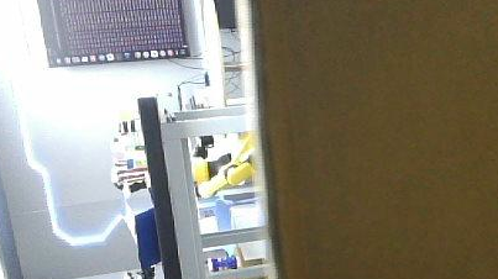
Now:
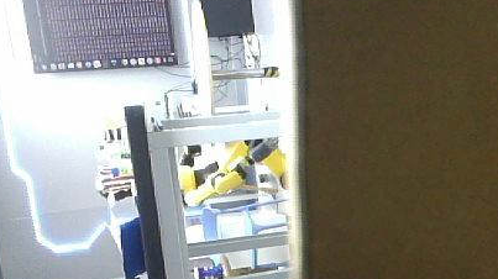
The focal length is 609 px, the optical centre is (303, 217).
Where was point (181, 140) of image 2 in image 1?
[193, 131]
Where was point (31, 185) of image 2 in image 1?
[48, 178]
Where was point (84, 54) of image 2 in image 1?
[98, 48]
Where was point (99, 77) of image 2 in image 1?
[112, 70]
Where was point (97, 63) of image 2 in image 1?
[110, 56]
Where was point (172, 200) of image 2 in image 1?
[185, 191]
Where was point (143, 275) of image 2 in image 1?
[158, 266]
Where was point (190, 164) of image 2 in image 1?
[204, 156]
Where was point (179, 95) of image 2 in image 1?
[192, 87]
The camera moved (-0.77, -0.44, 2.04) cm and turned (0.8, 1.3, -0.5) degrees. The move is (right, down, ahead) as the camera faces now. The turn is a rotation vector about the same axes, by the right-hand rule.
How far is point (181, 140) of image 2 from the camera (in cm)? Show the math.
In image 1: (193, 131)
Lens distortion: small
With the camera's turn undone = (193, 131) rotated by (-0.8, -1.3, 0.5) degrees = (180, 138)
Shift in y = 138 - 140 = -2 px, too small to triangulate
Depth by eye ≈ 175.4 cm
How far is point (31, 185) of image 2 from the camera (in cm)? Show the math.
In image 1: (48, 178)
Lens distortion: small
With the camera's turn undone = (48, 178) rotated by (-0.8, -1.3, 0.5) degrees = (32, 184)
Shift in x = 32 - 31 = 1 px, too small to triangulate
Depth by eye ≈ 519.7 cm
